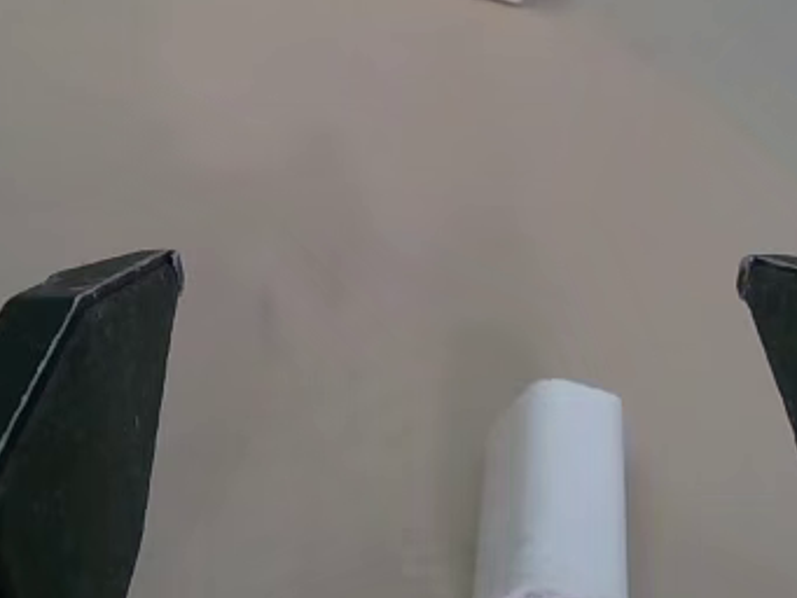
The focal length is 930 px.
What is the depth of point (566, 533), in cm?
18.8
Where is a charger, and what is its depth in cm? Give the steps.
Location: (555, 517)
Endpoints: (478, 529), (625, 537)
Apparent size = √((625 − 478)² + (537 − 529)²) = 147 px
True size ≈ 3.3 cm
Depth = focal length × true size / apparent size = 930 × 3.3 / 147 = 20.9 cm
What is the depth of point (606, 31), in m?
0.344
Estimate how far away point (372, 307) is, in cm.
24.2
